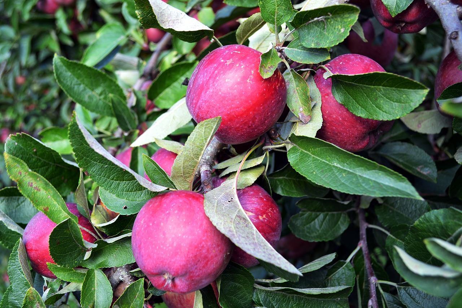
is the apple near <179, 243> over 4 cm wide

yep

Measure the green leaf near <345, 170> for me, longest side. (in cm) Digits only.

10.2

Along the viewing direction, how far away is the green leaf near <345, 170>? (in cm) Digits only.

35.2

